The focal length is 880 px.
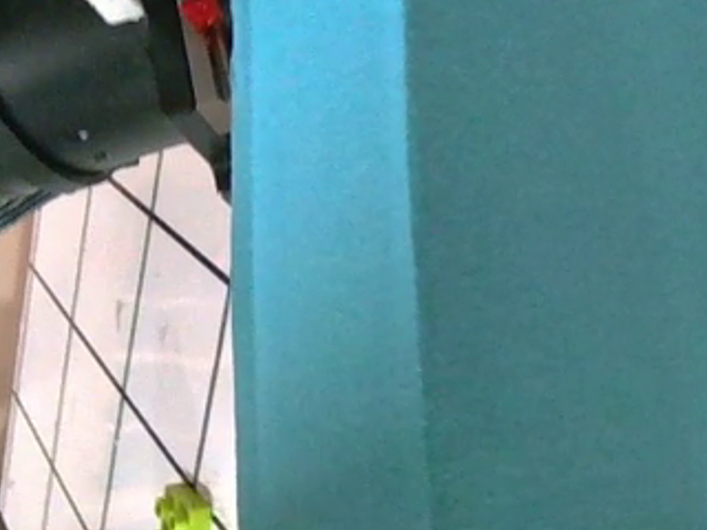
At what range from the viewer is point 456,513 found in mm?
68

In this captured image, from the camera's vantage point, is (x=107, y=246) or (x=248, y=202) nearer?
(x=248, y=202)

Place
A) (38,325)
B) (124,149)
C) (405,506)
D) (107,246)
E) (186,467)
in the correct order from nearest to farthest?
(405,506) < (124,149) < (186,467) < (107,246) < (38,325)

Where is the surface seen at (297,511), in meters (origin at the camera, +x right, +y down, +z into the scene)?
(-0.005, 0.021, 0.074)

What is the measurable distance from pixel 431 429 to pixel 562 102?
3.6cm

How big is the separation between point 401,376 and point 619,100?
4.4cm

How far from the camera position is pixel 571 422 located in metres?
0.078

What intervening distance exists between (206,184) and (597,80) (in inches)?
13.11

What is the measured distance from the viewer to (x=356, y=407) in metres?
0.072

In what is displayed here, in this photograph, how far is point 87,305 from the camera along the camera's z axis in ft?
1.801

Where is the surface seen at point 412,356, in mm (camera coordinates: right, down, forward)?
(5, 7, 69)

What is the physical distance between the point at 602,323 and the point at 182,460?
1.191ft

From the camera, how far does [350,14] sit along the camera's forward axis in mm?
76

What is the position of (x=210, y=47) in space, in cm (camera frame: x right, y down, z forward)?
(-2.1, -3.2, 13.5)

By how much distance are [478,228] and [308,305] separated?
16mm

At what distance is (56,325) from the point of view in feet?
1.965

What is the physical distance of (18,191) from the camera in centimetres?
17.8

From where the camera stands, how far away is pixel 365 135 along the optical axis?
7.4cm

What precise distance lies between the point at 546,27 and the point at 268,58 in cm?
2.7

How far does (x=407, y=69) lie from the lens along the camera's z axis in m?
0.072

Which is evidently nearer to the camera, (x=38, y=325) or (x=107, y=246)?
(x=107, y=246)

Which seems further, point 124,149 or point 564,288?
point 124,149

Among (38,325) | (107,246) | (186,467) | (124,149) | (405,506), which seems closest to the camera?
(405,506)
